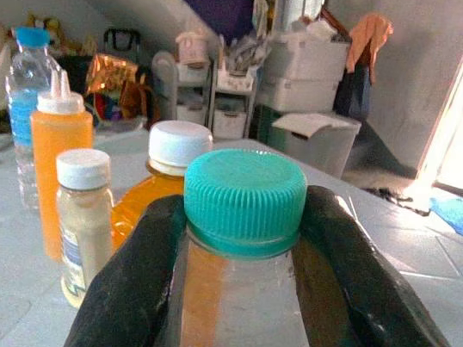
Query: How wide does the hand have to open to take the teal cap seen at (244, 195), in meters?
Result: That'd be about 0.029 meters.
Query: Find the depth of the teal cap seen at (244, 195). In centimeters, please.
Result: Roughly 7.6 centimeters from the viewpoint.
